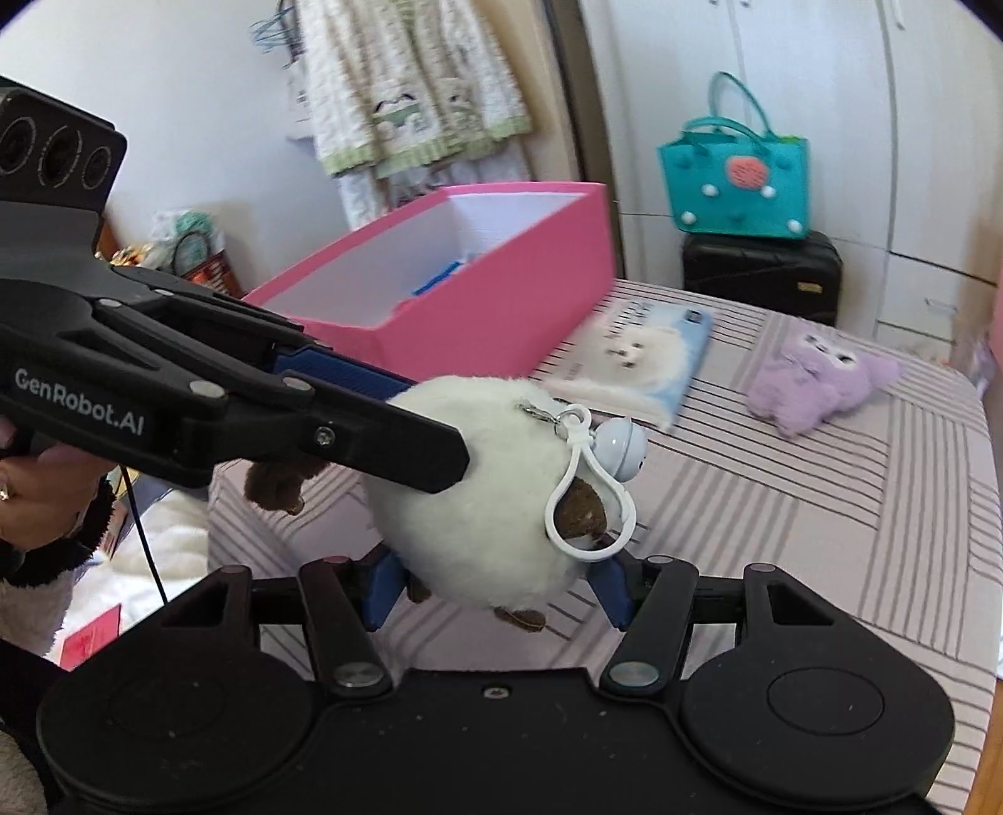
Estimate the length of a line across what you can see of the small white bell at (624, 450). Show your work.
Physical size ≈ 1.6 cm
Opposite edges: (596, 429), (642, 463)
Apparent size = √((642 - 596)² + (463 - 429)²) = 57 px
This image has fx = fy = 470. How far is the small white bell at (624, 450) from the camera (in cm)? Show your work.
Distance = focal length × physical size / apparent size = 470 × 1.6 / 57 = 13.2 cm
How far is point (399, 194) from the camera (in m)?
1.52
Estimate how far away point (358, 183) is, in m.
0.96
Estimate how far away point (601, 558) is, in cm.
11.0
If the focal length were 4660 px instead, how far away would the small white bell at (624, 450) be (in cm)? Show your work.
Distance = focal length × physical size / apparent size = 4660 × 1.6 / 57 = 130.8 cm
